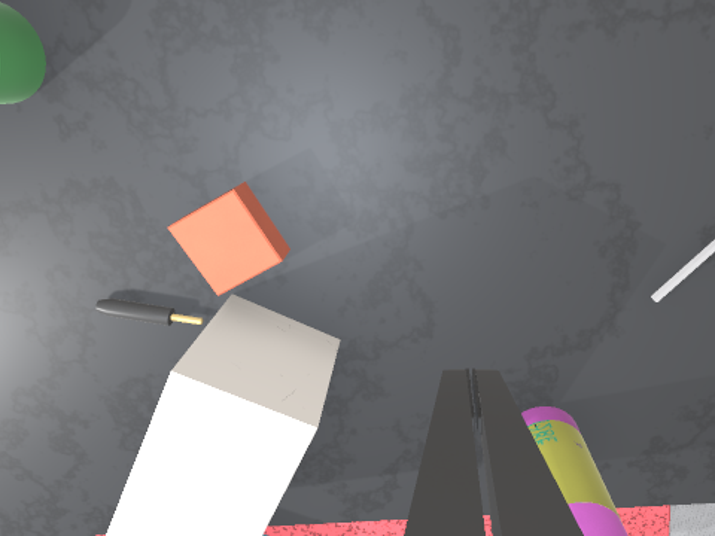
What distance lies between the box @ (228, 428) and the tips of the gripper? (Unit: inches) Tell me briefly.
roughly 5.9in
Determine whether the plug is within 6in of the end-effector fingertips.
no
What up/down adjustment of the end effector, in its own frame, centers it on the bottle? (Unit: inches) Tell me briefly.
Around 5.1in down, I think.
How far does the TCP still need to travel forward to reach the level of the block @ (230, 238)? (Unit: inches) Tell me briefly.
It's 5.7in.
How far the fingers are from the driver bit? (Unit: inches) Tell me briefly.
It measures 8.9in.
